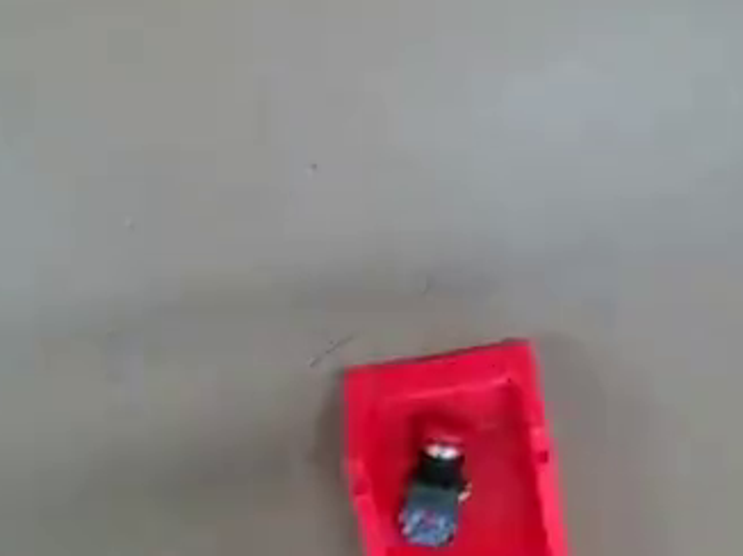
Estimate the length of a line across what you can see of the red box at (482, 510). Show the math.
Real span ~ 11.5 cm
Edge pixels: (361, 530), (557, 498)
Apparent span = sqrt((557 - 361)**2 + (530 - 498)**2) = 199 px
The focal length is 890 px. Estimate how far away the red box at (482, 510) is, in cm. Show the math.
Depth = focal length * real span / apparent span = 890 * 11.5 / 199 = 51.4 cm
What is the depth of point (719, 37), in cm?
53.3
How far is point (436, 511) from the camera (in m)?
0.55
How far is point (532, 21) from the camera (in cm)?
53.0
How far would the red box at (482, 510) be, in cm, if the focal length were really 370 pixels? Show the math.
Depth = focal length * real span / apparent span = 370 * 11.5 / 199 = 21.4 cm
